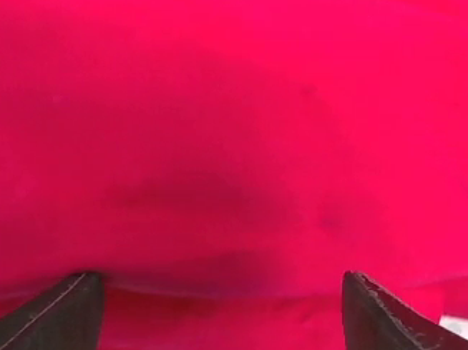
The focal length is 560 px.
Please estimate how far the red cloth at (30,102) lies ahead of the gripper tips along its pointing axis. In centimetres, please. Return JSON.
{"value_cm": 3.3}
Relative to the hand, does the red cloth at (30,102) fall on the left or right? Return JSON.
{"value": "left"}
